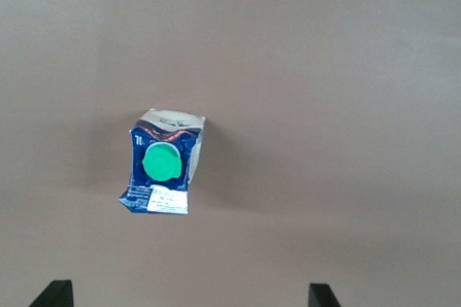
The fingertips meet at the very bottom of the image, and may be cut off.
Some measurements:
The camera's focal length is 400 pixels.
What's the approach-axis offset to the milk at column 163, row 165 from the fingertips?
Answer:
0.189 meters
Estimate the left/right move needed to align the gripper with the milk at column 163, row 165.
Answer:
0.038 meters to the left
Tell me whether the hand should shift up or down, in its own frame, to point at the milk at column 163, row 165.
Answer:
up
